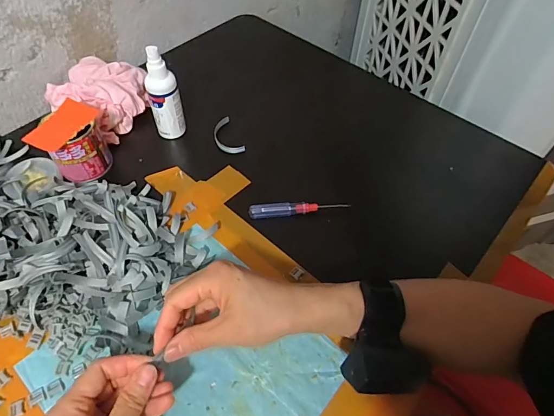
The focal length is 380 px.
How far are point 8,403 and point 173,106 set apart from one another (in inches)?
14.08

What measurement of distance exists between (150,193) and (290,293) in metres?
0.245

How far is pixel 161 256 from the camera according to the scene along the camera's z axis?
0.414 m

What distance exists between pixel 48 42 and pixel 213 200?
0.323m

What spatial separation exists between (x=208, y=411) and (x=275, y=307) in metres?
0.119

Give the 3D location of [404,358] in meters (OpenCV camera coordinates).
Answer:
(0.107, 0.127, 0.331)

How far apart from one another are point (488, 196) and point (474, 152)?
0.263 feet

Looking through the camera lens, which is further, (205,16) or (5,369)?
(205,16)

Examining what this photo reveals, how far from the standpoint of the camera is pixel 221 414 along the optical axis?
339mm

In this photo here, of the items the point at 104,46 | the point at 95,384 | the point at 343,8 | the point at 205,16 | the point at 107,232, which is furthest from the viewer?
the point at 343,8

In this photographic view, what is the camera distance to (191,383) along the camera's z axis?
35.2 centimetres

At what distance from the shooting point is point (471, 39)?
623 mm

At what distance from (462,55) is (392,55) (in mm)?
220

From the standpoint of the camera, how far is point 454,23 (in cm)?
64.7

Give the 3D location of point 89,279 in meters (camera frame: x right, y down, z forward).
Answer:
(-0.191, 0.073, 0.385)

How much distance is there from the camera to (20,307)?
1.242ft

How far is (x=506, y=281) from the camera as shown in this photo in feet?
2.568

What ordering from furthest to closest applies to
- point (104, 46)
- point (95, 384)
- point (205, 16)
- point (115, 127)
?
point (205, 16) → point (104, 46) → point (115, 127) → point (95, 384)

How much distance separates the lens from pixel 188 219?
454mm

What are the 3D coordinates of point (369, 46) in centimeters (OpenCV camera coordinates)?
(22.5, -39.4, 93.1)

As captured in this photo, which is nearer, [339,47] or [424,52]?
[424,52]

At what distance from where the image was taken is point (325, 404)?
1.137 ft

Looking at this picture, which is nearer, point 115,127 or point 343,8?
point 115,127
